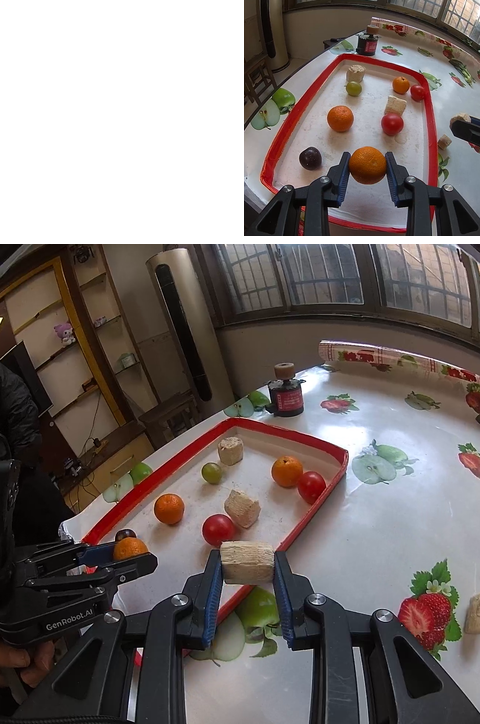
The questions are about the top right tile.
Query: how wide would u say the green grape near column 353, row 88 is
a: 4 cm b: 3 cm c: 7 cm
Result: b
Query: Between the red-rimmed tray near column 277, row 136 and the green grape near column 353, row 88, what's closest to the camera?
a: the green grape b: the red-rimmed tray
Result: b
Query: What is the depth value of the dark plum near column 310, row 158?
a: 6 cm b: 13 cm c: 58 cm d: 27 cm
Result: b
